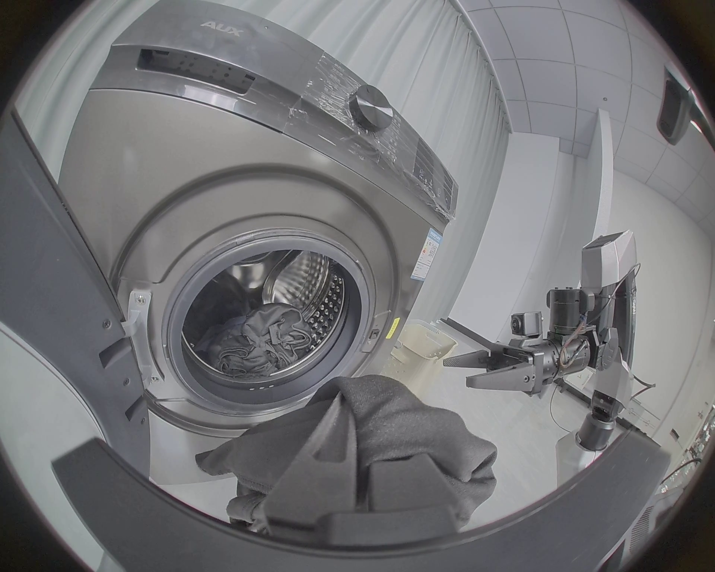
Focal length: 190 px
Q1. Please tell me the depth of the spot at pixel 346,336 as seen from the camera. No need to be exact.
A1. 39 centimetres

Q2. i need the depth for the spot at pixel 375,161
No need to be exact.
A2. 23 centimetres

Q3. Of the two, the spot at pixel 305,353 and the spot at pixel 445,340, which is closest to the camera?
A3. The spot at pixel 305,353

Q4. From the camera, how far is the spot at pixel 512,260? No need to be exact.
A4. 192 centimetres

Q5. please estimate depth for the spot at pixel 429,346
No need to be exact.
A5. 97 centimetres

Q6. So how far away from us is the spot at pixel 313,328 in this picture? No need to be exact.
A6. 47 centimetres

